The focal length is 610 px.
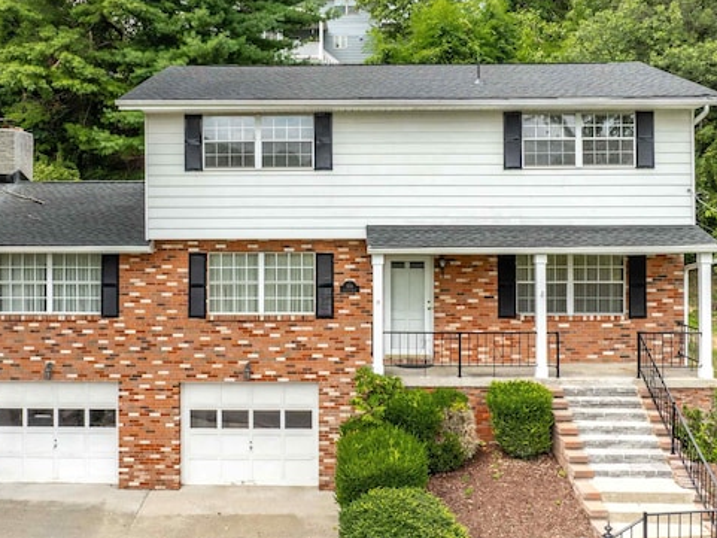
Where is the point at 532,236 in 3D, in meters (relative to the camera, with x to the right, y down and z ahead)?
(3.13, -0.59, 11.24)

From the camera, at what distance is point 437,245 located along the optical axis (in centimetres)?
1086

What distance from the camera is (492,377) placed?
36.0 ft

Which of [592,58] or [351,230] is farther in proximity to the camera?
[592,58]

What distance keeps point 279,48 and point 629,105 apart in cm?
1429

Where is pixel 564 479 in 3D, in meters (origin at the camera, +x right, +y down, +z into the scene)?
(3.16, 3.25, 9.57)

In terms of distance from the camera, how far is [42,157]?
20.7m

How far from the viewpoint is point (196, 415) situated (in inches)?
442

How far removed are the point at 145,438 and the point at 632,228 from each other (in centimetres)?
984

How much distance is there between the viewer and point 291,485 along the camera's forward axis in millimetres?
11278

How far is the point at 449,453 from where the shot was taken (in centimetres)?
992

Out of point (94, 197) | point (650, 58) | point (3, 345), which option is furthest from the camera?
point (650, 58)

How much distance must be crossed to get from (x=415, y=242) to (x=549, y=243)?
7.77 ft

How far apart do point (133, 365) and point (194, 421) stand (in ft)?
5.09

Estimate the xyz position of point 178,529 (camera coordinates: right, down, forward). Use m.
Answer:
(-2.93, 4.24, 9.56)

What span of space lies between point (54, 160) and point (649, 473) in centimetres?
2151

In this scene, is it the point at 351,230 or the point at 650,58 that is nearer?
the point at 351,230

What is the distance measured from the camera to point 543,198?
11646mm

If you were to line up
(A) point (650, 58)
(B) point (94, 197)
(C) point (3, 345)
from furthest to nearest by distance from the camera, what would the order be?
(A) point (650, 58) > (B) point (94, 197) > (C) point (3, 345)

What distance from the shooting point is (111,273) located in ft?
36.1

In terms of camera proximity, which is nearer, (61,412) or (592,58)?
(61,412)

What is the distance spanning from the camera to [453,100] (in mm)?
11113

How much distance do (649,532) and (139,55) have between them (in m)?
19.4
